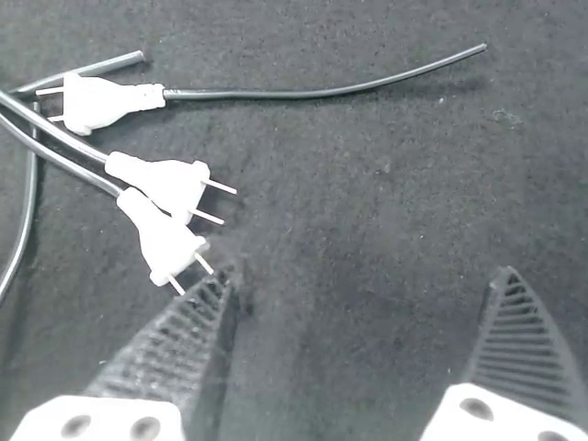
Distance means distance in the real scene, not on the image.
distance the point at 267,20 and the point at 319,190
7.9 centimetres

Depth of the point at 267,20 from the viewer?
18.1 centimetres

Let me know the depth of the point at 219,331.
10.1 centimetres

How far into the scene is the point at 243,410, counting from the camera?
15.1 centimetres

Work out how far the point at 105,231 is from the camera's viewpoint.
16.7 centimetres

